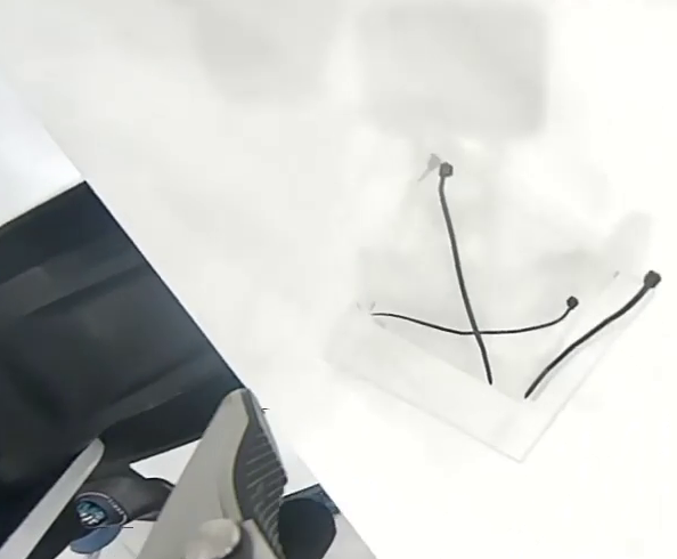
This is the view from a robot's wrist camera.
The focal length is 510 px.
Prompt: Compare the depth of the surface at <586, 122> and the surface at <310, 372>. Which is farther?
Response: The surface at <310, 372>.

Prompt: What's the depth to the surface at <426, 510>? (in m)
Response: About 0.271 m.

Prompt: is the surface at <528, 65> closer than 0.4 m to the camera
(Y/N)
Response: Y.

